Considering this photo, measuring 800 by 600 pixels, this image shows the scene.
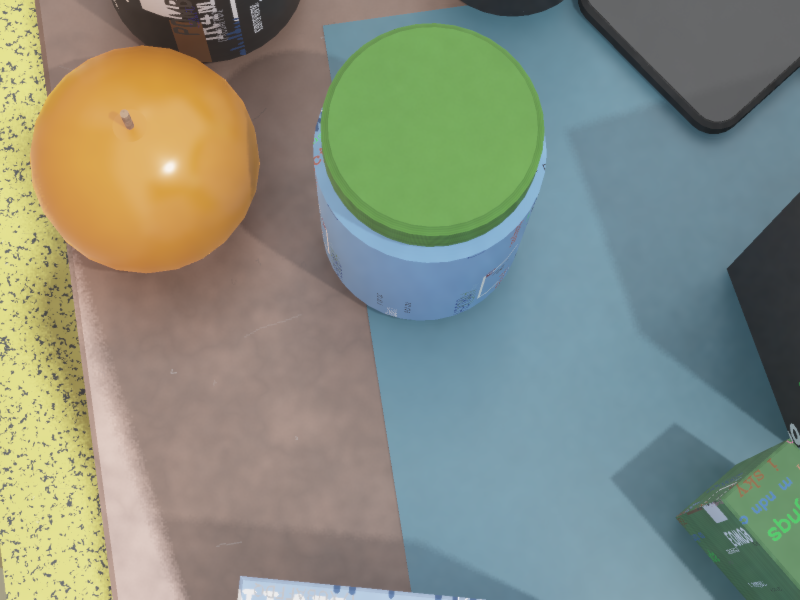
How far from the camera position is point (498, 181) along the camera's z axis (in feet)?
1.290

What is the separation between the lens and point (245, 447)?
47.8 centimetres

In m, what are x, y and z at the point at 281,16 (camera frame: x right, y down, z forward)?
(-0.039, -0.093, 0.494)

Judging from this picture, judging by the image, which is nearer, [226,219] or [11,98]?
[226,219]

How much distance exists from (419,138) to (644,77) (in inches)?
5.46

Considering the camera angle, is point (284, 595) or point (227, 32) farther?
point (227, 32)

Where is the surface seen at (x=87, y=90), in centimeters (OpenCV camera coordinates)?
(-9.1, -6.1, 44.0)

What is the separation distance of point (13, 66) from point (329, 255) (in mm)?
755

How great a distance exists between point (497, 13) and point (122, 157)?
0.485ft

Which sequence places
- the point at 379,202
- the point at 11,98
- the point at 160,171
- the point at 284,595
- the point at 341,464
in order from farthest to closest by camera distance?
the point at 11,98 > the point at 341,464 > the point at 160,171 > the point at 379,202 > the point at 284,595

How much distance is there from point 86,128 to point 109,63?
0.023 metres

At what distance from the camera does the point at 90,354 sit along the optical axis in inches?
19.06

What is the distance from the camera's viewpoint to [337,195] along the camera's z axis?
0.409 meters

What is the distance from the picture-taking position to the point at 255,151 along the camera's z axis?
1.509 feet

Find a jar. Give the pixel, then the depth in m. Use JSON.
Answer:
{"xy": [427, 169], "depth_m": 0.393}

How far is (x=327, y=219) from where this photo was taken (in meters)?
0.431

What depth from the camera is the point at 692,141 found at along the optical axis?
0.503 meters

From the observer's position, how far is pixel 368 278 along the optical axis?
446 mm
